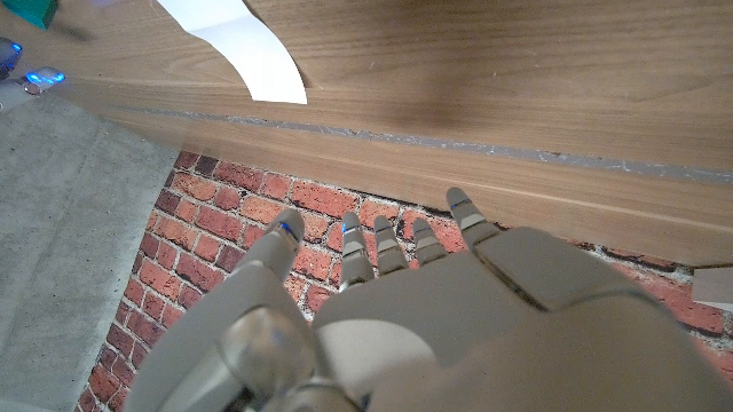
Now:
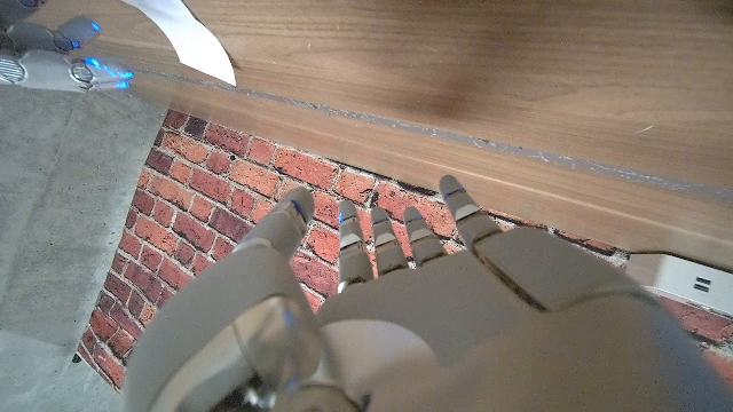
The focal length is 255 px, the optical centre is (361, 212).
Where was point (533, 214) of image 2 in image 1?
[576, 231]
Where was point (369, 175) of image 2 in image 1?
[392, 203]
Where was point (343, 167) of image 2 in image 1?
[364, 196]
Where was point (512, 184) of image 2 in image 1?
[564, 199]
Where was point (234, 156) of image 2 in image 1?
[245, 191]
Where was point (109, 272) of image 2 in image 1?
[112, 323]
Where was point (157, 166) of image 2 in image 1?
[165, 207]
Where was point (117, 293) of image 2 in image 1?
[119, 346]
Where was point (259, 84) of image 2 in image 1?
[292, 113]
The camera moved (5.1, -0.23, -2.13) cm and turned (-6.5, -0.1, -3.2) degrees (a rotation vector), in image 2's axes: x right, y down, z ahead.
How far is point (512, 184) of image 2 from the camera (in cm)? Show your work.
In image 1: (564, 199)
Lens distortion: small
With the camera's turn undone = (564, 199) rotated by (6.5, 0.1, 3.2) degrees = (568, 181)
Shift in x = 568 - 512 = 56 px
Pixels from centre = 568 - 361 = 207 px
Depth = (focal length × move right - pixels from centre × move ahead) / shift = (255 × 5.1 - 207 × (-2.13)) / 56 = (1300.5 - (-440.91)) / 56 = 1741.41 / 56 = 31.1 cm
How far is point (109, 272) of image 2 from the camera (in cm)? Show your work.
In image 1: (112, 323)
Lens distortion: small, but non-square pixels can throw off triangulation
Depth ≈ 86.6 cm
